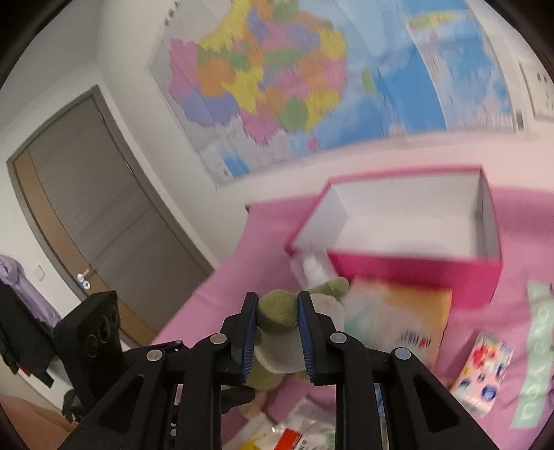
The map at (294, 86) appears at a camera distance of 0.332 meters.
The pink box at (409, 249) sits 0.292 meters from the camera.
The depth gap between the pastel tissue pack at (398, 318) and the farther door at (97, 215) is 0.823 meters.
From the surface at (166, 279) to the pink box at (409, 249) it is 1.457 meters.
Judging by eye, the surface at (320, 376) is 0.061 meters from the camera.
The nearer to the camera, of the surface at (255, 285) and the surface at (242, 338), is the surface at (242, 338).
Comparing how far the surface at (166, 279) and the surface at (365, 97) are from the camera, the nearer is the surface at (365, 97).
